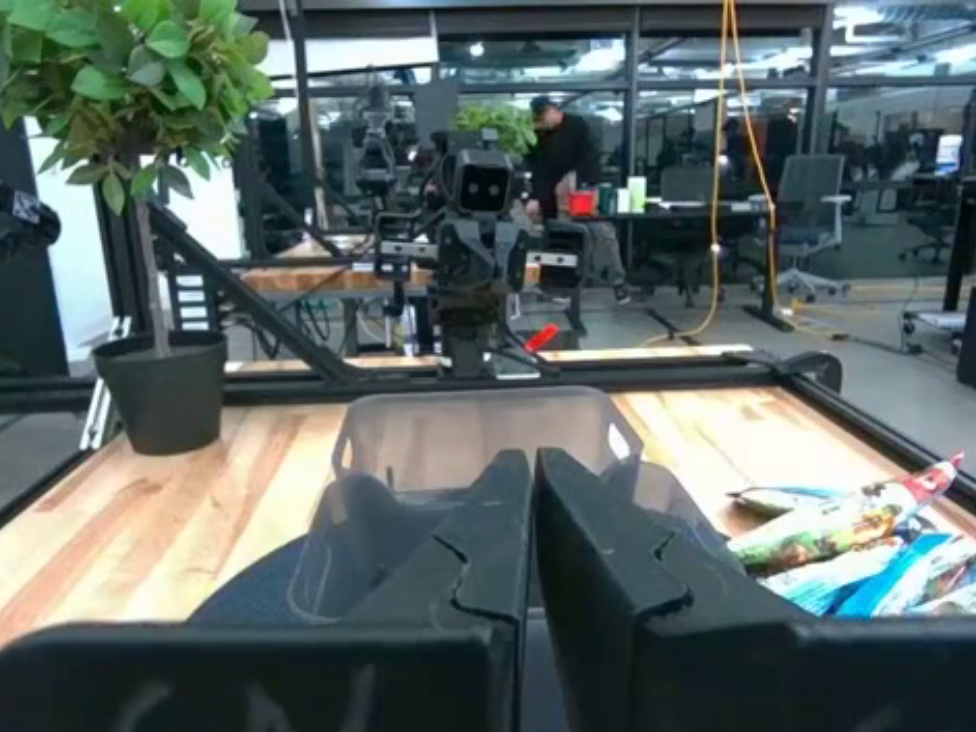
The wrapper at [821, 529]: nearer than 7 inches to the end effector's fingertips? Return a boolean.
false
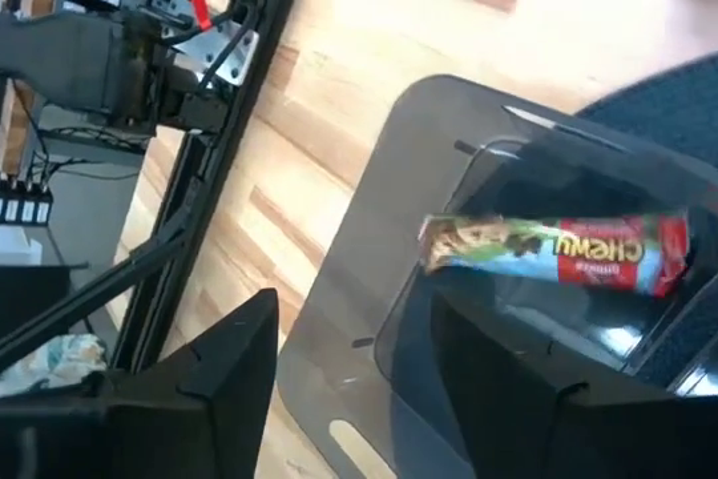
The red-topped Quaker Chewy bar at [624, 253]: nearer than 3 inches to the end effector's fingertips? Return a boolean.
false
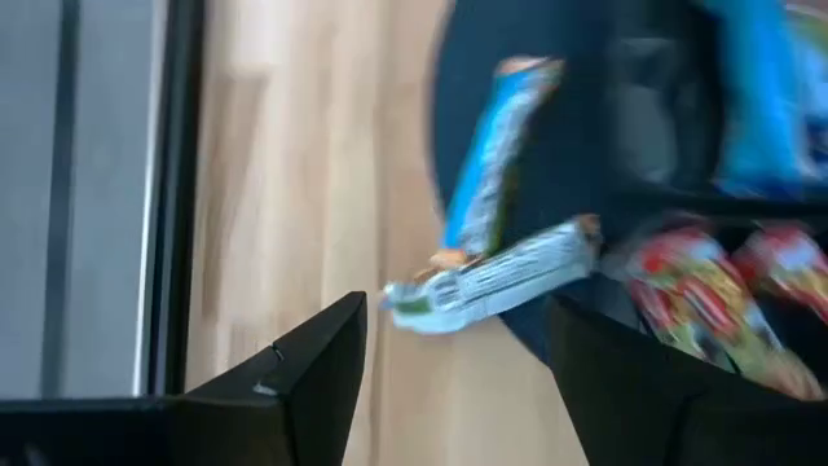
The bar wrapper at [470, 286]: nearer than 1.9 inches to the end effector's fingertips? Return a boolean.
false
